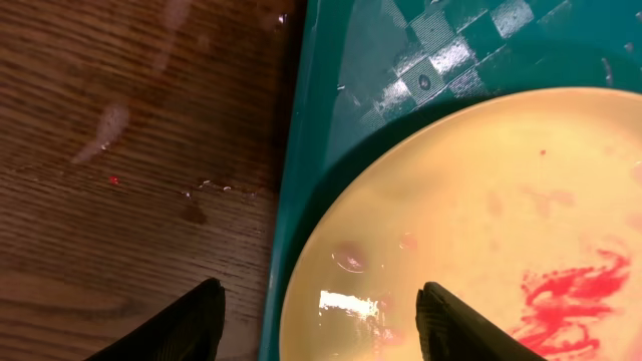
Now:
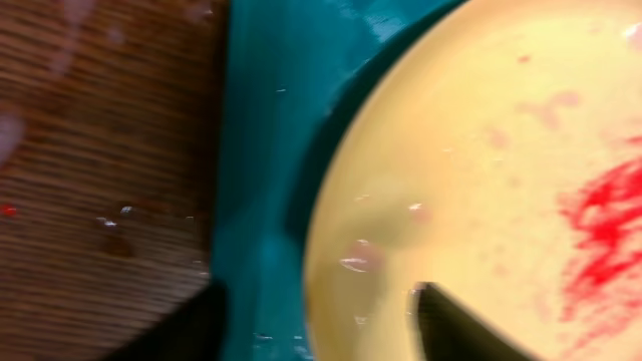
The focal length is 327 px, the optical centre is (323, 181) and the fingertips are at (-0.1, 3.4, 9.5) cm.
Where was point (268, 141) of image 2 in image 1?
[323, 132]
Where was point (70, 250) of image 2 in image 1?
[158, 215]
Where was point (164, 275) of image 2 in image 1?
[229, 241]
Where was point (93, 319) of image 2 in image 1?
[172, 273]
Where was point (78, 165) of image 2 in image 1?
[168, 146]
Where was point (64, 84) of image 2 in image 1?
[162, 80]
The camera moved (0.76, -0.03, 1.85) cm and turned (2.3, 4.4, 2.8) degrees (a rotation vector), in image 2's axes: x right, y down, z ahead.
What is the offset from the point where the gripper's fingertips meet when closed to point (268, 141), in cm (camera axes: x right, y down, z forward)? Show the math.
Same point in image 1: (323, 132)
Lens distortion: small
Without the rotation = (323, 132) rotated by (-2.3, -4.4, -2.8) degrees = (296, 146)
Shift in x = 296 - 268 = 28 px
Pixels from centre = 296 - 323 = -27 px
Depth = (focal length * move right - pixels from centre * move ahead) / shift = (327 * 0.76 - (-27) * 1.85) / 28 = (248.52 - (-49.95)) / 28 = 298.47 / 28 = 10.7 cm
Right of the camera = (x - centre x) * depth / focal length = (268 - 323) * 10.7 / 327 = -1.8 cm
Down from the camera = (y - centre y) * depth / focal length = (141 - 181) * 10.7 / 327 = -1.3 cm
From the fingertips = (right, down, depth) - fingertips = (-1.8, -1.3, 10.7) - (-0.1, 3.4, 9.5) = (-1.7, -4.7, 1.2) cm
Between the fingers? no
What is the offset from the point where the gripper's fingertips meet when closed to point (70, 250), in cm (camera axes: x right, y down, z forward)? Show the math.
Same point in image 1: (158, 215)
Lens distortion: small
Without the rotation = (158, 215) rotated by (-2.3, -4.4, -2.8) degrees = (126, 239)
Shift in x = 126 - 70 = 56 px
Pixels from centre = 126 - 323 = -197 px
Depth = (focal length * move right - pixels from centre * move ahead) / shift = (327 * 0.76 - (-197) * 1.85) / 56 = (248.52 - (-364.45)) / 56 = 612.97 / 56 = 10.9 cm
Right of the camera = (x - centre x) * depth / focal length = (70 - 323) * 10.9 / 327 = -8.4 cm
Down from the camera = (y - centre y) * depth / focal length = (250 - 181) * 10.9 / 327 = 2.3 cm
From the fingertips = (right, down, depth) - fingertips = (-8.4, 2.3, 10.9) - (-0.1, 3.4, 9.5) = (-8.3, -1.1, 1.4) cm
Between the fingers? no
